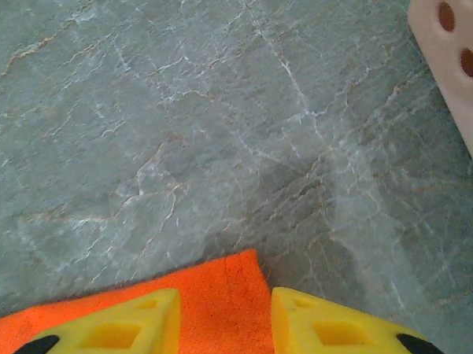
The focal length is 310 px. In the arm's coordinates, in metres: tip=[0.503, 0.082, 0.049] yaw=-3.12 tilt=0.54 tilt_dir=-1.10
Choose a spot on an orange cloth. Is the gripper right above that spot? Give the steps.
Orange cloth: at (225, 341)
Going straight down, the gripper lands at: (241, 280)
Error right in the image ≈ -0.007 m
Error up in the image ≈ -0.025 m
Image right, in the arm's axes = (cos(yaw), sin(yaw)) = (cos(-3.12), sin(-3.12)) = (-1.000, -0.022)
Image up, in the arm's axes = (-sin(yaw), cos(yaw)) = (0.022, -1.000)
Move = error right * image right + error up * image up = -0.007 * (-1.000, -0.022) + (-0.025) * (0.022, -1.000) = (0.006, 0.025) m
New position = tip + move = (0.503, 0.082) + (0.006, 0.025) = (0.509, 0.107) m
Distance to move = sqrt(0.006^2 + 0.025^2) = 0.026 m
Lined up (within 0.02 m)? 0.026 >= 0.02, so no
